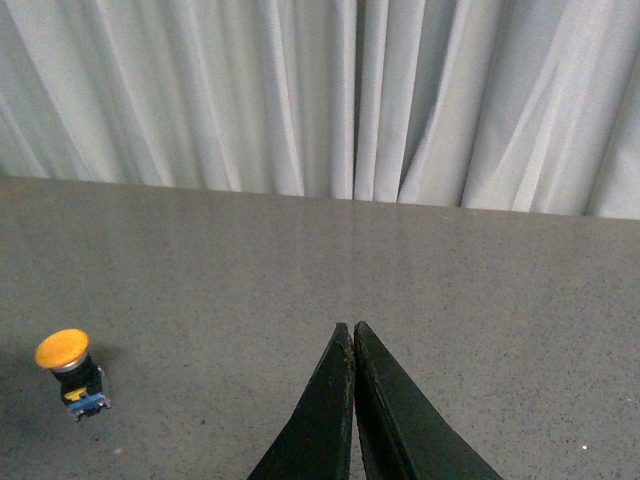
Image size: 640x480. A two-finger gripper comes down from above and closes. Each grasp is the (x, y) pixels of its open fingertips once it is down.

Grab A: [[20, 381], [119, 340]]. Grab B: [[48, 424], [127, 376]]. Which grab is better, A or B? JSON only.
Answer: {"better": "A", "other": "misses"}

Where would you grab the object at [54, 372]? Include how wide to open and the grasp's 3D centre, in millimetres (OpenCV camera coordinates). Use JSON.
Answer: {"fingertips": [[35, 393], [111, 352]], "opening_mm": 59, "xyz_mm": [-204, 106, 328]}

